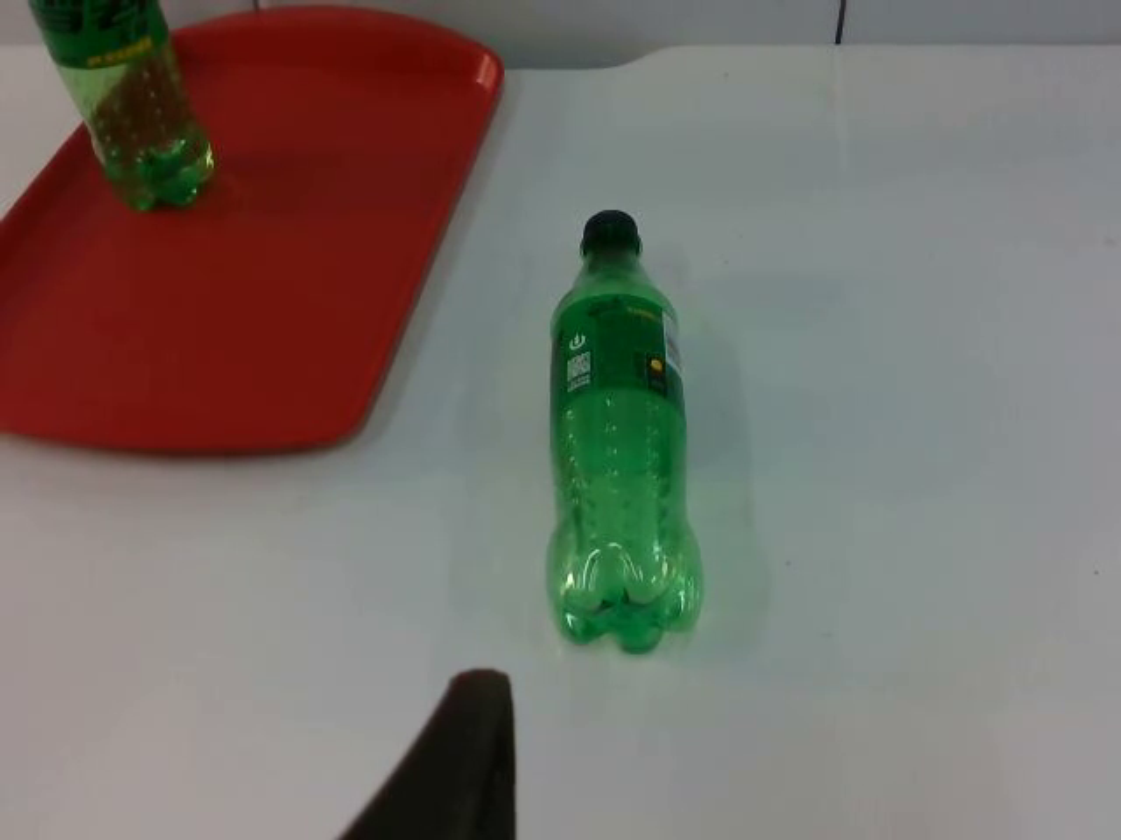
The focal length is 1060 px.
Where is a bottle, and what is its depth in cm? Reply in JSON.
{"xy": [624, 559], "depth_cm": 41.8}
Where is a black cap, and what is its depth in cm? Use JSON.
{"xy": [608, 228], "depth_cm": 54.8}
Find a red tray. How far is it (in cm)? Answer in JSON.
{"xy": [235, 322], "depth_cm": 57.7}
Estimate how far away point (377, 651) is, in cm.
44.4
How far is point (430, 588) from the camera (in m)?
0.463
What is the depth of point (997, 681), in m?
0.418
